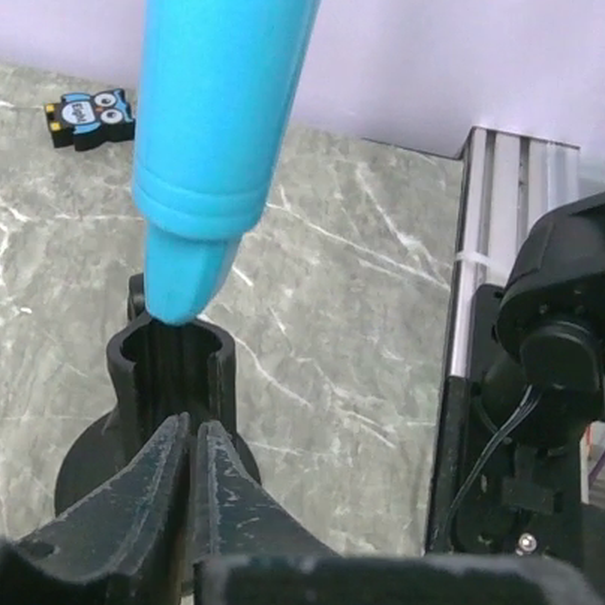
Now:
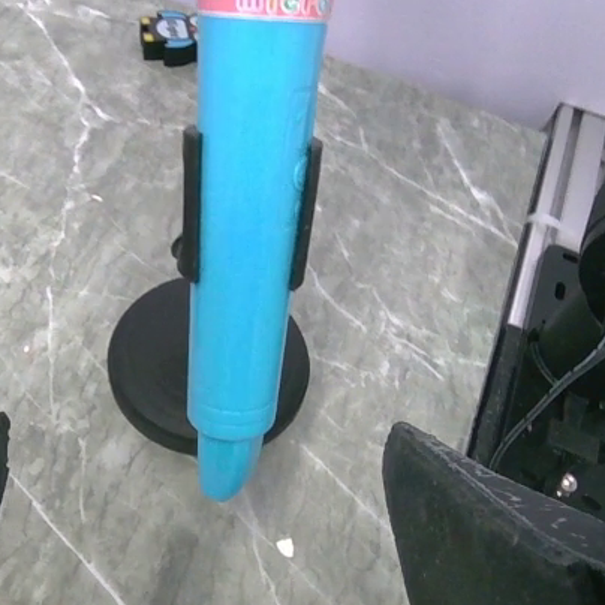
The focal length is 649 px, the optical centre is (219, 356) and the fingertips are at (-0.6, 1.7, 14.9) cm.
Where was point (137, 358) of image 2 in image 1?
[87, 485]
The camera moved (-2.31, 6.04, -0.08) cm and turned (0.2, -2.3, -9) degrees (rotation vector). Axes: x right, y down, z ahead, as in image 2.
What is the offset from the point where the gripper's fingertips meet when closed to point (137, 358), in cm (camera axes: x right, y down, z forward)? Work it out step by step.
Same point in image 1: (87, 485)
Lens distortion: small
With the camera's turn undone = (87, 485) rotated by (-0.2, 2.3, 9) degrees = (95, 466)
Disparity in y = 466 − 358 = 108 px
Pixels from centre = 466 − 356 = 110 px
Depth = (focal length × move down − pixels from centre × move ahead) ÷ disparity = (649 × 6.04 − 110 × (-0.08)) ÷ 108 = (3919.96 − (-8.8)) ÷ 108 = 3928.76 ÷ 108 = 36.4 cm
Right of the camera = (x − centre x) × depth ÷ focal length = (137 − 219) × 36.4 ÷ 649 = -4.6 cm
Down from the camera = (y − centre y) × depth ÷ focal length = (358 − 356) × 36.4 ÷ 649 = 0.1 cm
Offset = (right, down, depth) − fingertips = (-4.6, 0.1, 36.4) − (-0.6, 1.7, 14.9) = (-4.0, -1.6, 21.5) cm
Is that point where the fingertips would close? no
